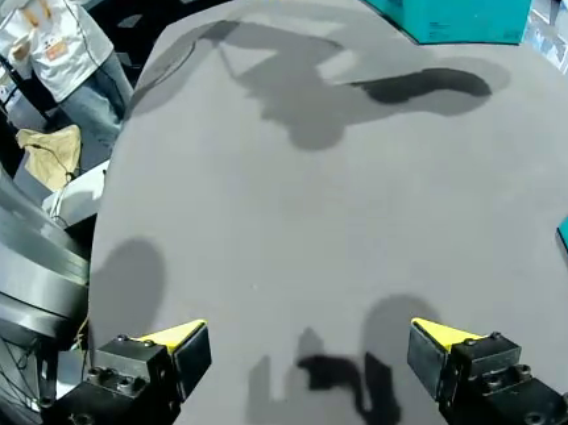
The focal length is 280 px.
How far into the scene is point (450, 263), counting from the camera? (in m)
0.234
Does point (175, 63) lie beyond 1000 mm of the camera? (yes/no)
No
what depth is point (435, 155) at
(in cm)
29.6
